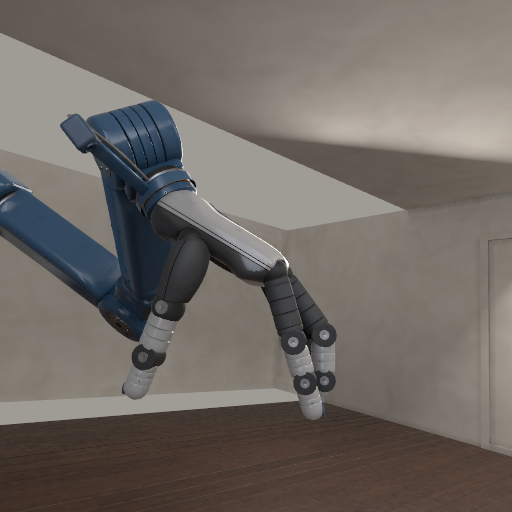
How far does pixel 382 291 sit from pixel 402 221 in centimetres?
96.8

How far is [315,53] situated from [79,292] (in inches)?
85.05

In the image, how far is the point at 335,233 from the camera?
6127 mm

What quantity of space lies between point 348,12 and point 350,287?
164.00 inches

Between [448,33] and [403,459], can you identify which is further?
[403,459]

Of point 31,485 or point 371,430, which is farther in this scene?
point 371,430

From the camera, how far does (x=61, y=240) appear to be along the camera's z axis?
0.770 metres

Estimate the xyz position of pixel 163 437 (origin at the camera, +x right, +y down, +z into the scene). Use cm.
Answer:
(-82.0, 160.8, 350.7)

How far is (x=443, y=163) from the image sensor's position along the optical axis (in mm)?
3733

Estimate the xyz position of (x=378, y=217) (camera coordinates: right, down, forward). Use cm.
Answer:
(172.1, -54.1, 556.0)

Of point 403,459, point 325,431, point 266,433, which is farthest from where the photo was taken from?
point 325,431

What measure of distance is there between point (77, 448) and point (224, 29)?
312.7cm

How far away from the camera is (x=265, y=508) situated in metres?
2.351

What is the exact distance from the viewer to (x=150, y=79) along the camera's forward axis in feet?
9.156

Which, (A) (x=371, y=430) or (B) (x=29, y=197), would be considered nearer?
(B) (x=29, y=197)

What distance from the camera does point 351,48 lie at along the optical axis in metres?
2.305

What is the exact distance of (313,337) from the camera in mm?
368

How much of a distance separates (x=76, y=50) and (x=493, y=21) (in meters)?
2.426

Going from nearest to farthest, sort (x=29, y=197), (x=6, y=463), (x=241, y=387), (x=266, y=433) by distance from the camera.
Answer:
(x=29, y=197)
(x=6, y=463)
(x=266, y=433)
(x=241, y=387)

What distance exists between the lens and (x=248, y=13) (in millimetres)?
2109

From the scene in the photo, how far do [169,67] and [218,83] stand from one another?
34.4cm

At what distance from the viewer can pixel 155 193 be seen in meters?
0.394

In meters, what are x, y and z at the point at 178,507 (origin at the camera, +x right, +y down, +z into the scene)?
(-0.445, 1.443, 2.271)
